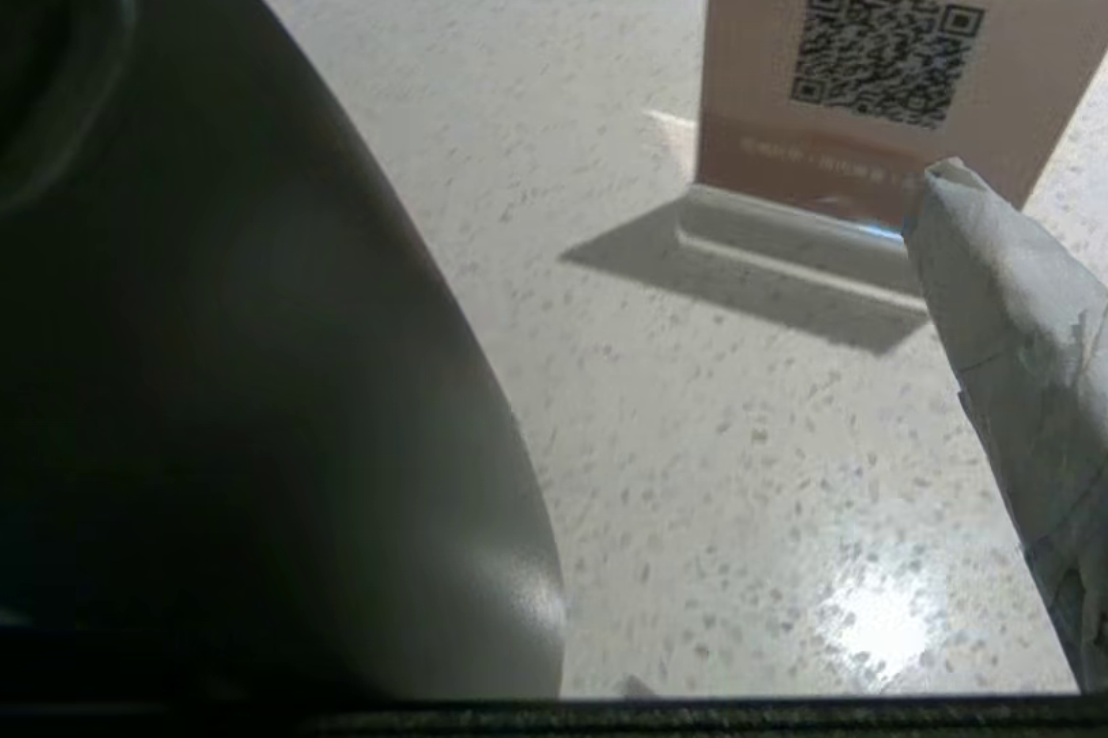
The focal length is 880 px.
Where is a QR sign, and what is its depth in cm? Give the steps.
Location: (883, 56)
Opposite edges: (801, 39), (962, 70)
Apparent size = √((962 - 801)² + (70 - 39)²) = 164 px
Real size ≈ 4.2 cm
Depth = focal length × real size / apparent size = 880 × 4.2 / 164 = 22.5 cm
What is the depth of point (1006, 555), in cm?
22.5
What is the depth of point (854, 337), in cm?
26.9
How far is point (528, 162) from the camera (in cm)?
33.0
